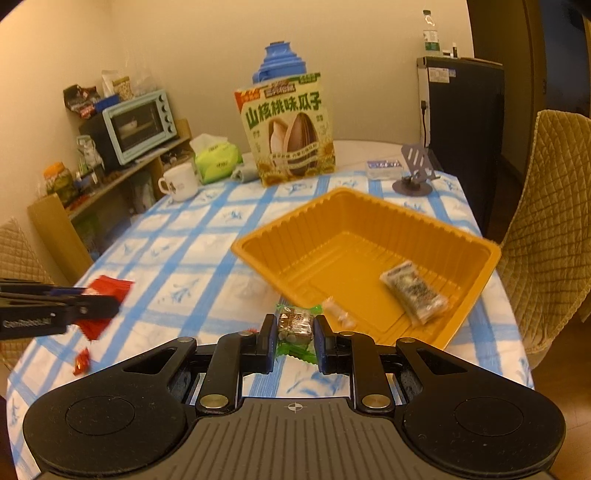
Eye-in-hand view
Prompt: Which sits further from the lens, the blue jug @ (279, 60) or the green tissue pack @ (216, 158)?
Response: green tissue pack

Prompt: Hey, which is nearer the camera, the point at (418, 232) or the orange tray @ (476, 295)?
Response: orange tray @ (476, 295)

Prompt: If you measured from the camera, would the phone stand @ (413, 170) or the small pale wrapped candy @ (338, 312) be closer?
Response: small pale wrapped candy

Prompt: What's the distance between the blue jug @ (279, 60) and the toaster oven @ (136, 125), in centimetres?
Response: 94.7

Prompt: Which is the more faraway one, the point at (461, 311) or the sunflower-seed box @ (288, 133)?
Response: sunflower-seed box @ (288, 133)

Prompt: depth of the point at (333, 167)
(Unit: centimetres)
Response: 66.6

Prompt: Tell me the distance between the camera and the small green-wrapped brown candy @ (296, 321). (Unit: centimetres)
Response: 13.2

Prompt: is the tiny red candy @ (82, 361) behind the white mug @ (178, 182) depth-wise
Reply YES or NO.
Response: NO

